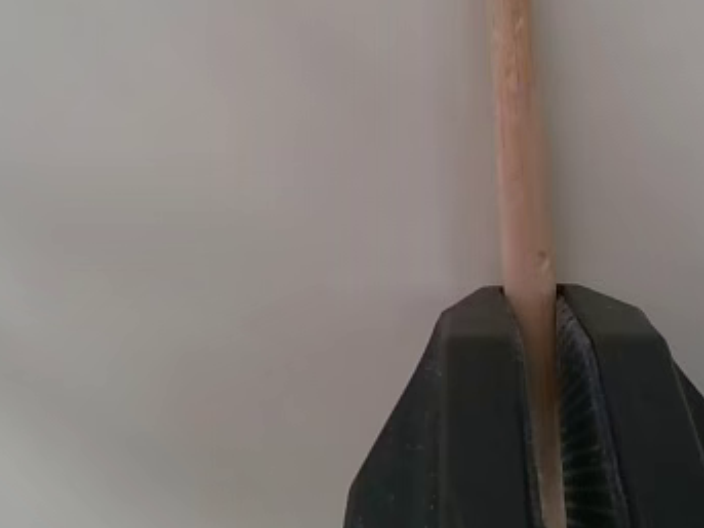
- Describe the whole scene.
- A dark two-fingered gripper at the lower right is closed around a thin, pale brown wooden stick that runs up to the top of the photo. Behind it is a plain, light grey surface with soft shading. Nothing else stands out in view.
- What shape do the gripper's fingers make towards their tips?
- Tapered, with angled corners
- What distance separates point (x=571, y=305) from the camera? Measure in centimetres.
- 8.6cm
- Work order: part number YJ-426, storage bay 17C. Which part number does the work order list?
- YJ-426
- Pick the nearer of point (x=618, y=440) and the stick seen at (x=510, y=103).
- Point (x=618, y=440)
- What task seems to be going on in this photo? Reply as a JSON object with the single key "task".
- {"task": "gripping a wooden stick"}
